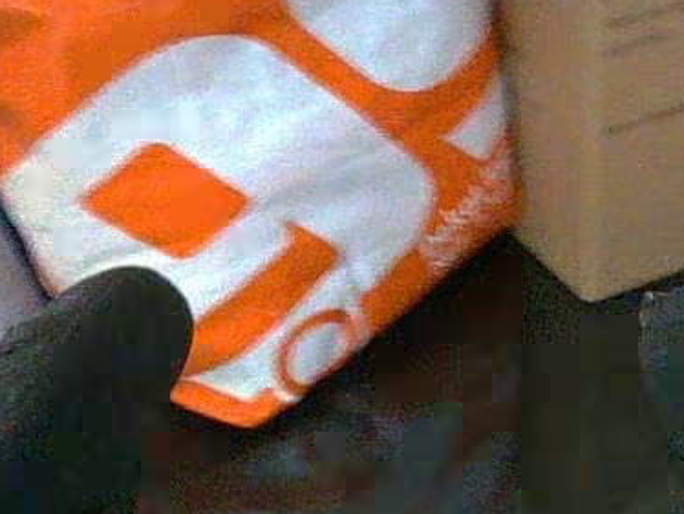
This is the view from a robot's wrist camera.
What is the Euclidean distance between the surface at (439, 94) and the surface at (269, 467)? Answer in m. 0.237 m
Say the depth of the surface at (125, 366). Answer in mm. 84 mm
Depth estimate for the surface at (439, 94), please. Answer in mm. 422 mm
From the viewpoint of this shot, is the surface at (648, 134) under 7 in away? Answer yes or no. no
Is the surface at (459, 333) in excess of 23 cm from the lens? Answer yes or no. yes
